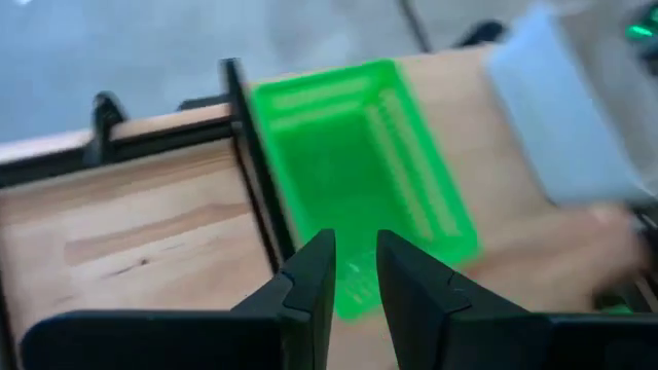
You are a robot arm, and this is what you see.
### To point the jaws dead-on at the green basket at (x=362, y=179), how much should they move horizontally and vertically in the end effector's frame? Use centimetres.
1.5 centimetres to the right, then 3.4 centimetres down

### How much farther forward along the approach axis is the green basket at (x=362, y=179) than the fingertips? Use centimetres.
about 17.2 centimetres

